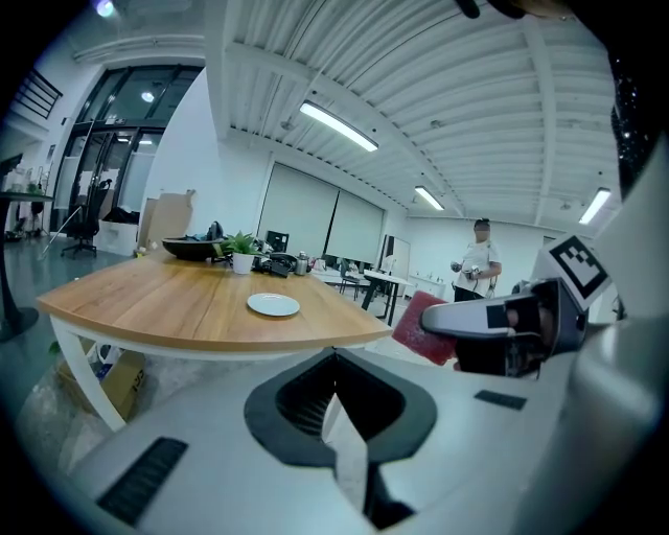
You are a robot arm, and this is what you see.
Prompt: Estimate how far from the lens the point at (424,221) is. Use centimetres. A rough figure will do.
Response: About 436 cm

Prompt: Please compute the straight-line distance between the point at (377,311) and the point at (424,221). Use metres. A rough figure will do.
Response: About 3.38 m

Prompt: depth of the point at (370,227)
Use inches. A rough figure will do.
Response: About 178 in

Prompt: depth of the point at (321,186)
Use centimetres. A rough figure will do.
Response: About 358 cm

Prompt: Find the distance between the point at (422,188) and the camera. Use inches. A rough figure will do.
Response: About 102 in

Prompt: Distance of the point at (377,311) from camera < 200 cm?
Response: No

